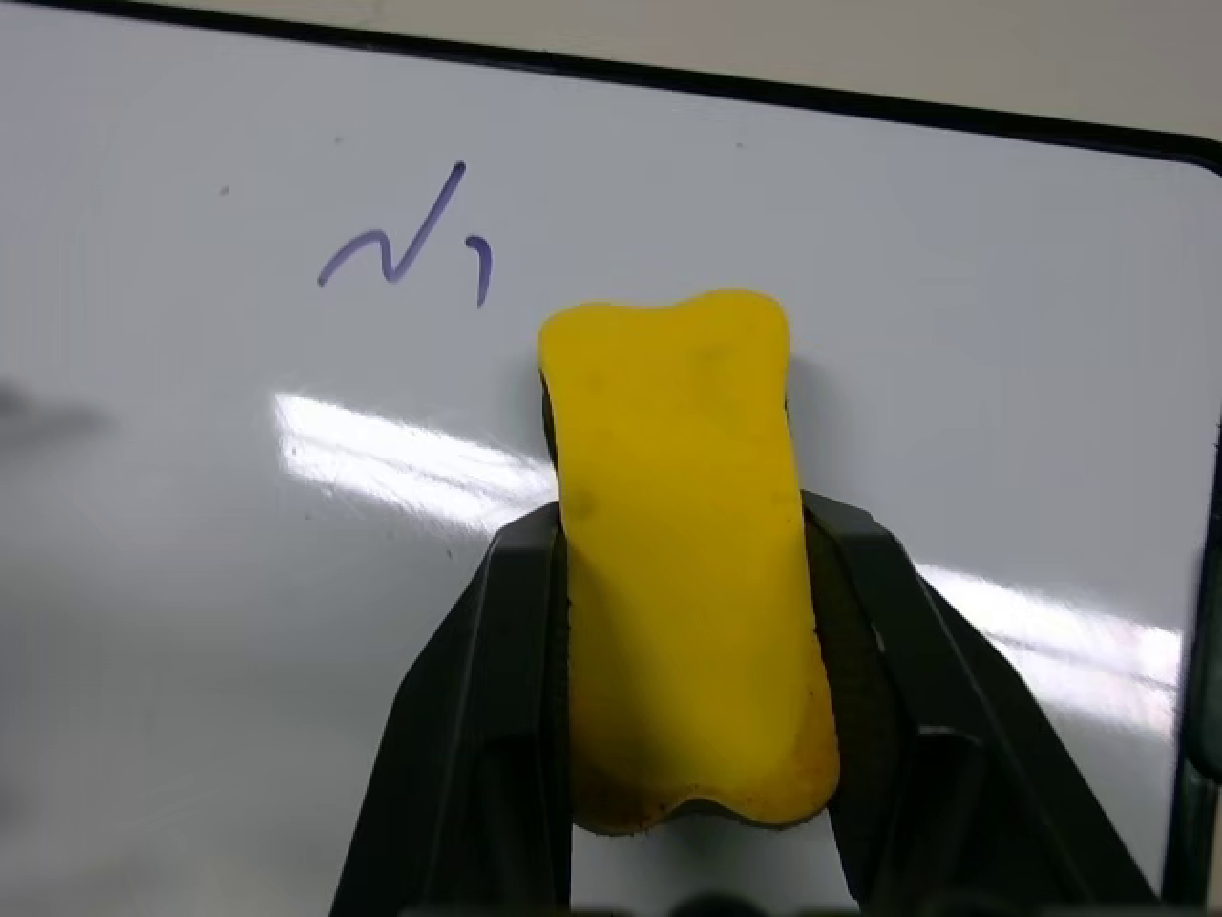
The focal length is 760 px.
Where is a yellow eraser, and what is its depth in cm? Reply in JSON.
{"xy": [697, 679], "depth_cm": 8.3}
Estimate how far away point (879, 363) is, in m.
0.118
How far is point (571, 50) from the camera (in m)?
0.144
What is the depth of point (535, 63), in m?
0.145
